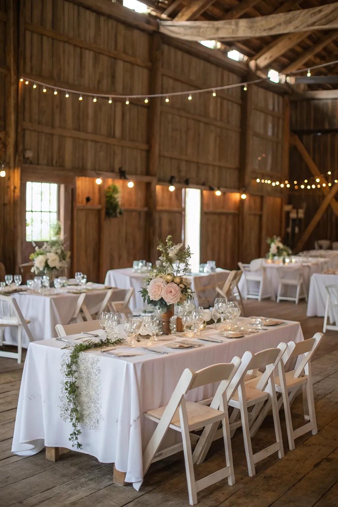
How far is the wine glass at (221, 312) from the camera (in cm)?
447.3
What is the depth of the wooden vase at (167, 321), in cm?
430.5
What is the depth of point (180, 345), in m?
3.848
